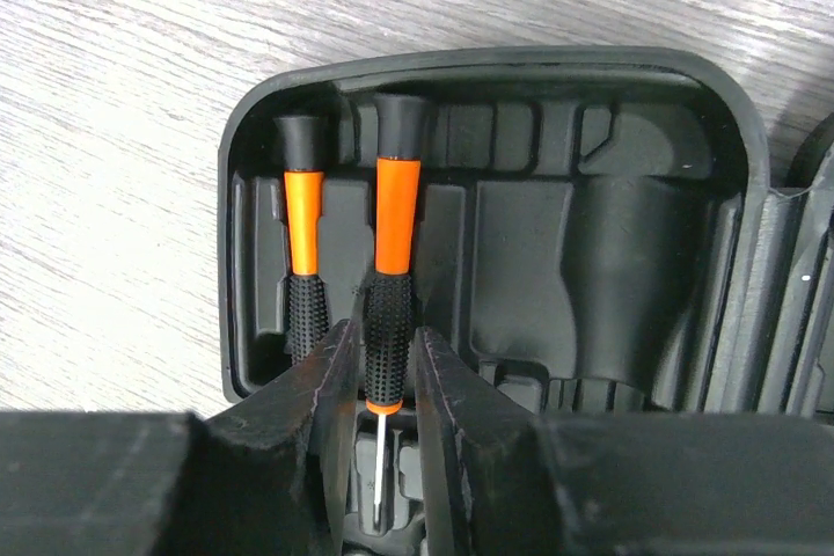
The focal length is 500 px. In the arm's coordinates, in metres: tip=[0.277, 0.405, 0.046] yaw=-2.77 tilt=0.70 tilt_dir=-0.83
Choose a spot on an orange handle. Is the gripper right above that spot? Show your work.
Orange handle: pixel (301, 182)
Where the gripper would land: (385, 336)
Error right in the image ≈ -0.027 m
Error up in the image ≈ 0.045 m
Image right, in the arm's axes = (cos(yaw), sin(yaw)) = (cos(-2.77), sin(-2.77)) = (-0.932, -0.363)
Image up, in the arm's axes = (-sin(yaw), cos(yaw)) = (0.363, -0.932)
Move = error right × image right + error up × image up = -0.027 × (-0.932, -0.363) + 0.045 × (0.363, -0.932) = (0.041, -0.032) m
Goal = tip + move = (0.277, 0.405) + (0.041, -0.032) = (0.318, 0.373) m
Length of the move = √(0.041² + (-0.032)²) = 0.052 m
Lined up (within 0.02 m)? 0.052 ≥ 0.02, so no
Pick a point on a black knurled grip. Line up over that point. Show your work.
Black knurled grip: pixel (390, 292)
Where the gripper would land: (385, 336)
Error right in the image ≈ 0.002 m
Error up in the image ≈ 0.013 m
Image right, in the arm's axes = (cos(yaw), sin(yaw)) = (cos(-2.77), sin(-2.77)) = (-0.932, -0.363)
Image up, in the arm's axes = (-sin(yaw), cos(yaw)) = (0.363, -0.932)
Move = error right × image right + error up × image up = 0.002 × (-0.932, -0.363) + 0.013 × (0.363, -0.932) = (0.003, -0.013) m
Goal = tip + move = (0.277, 0.405) + (0.003, -0.013) = (0.280, 0.392) m
Length of the move = √(0.003² + (-0.013)²) = 0.013 m
Already lined up (within 0.02 m)? 0.013 < 0.02, so yes
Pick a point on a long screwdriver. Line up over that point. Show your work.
Long screwdriver: pixel (401, 109)
Where the gripper would land: (385, 336)
Error right in the image ≈ 0.005 m
Error up in the image ≈ 0.063 m
Image right, in the arm's axes = (cos(yaw), sin(yaw)) = (cos(-2.77), sin(-2.77)) = (-0.932, -0.363)
Image up, in the arm's axes = (-sin(yaw), cos(yaw)) = (0.363, -0.932)
Move = error right × image right + error up × image up = 0.005 × (-0.932, -0.363) + 0.063 × (0.363, -0.932) = (0.018, -0.061) m
Goal = tip + move = (0.277, 0.405) + (0.018, -0.061) = (0.295, 0.344) m
Length of the move = √(0.018² + (-0.061)²) = 0.064 m
Already lined up (within 0.02 m)? 0.064 ≥ 0.02, so no
